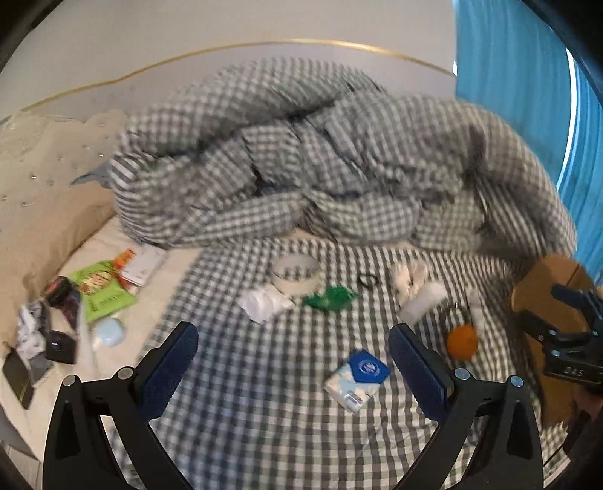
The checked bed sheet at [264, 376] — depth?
approximately 0.272 metres

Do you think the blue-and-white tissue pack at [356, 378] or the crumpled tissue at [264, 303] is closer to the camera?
the blue-and-white tissue pack

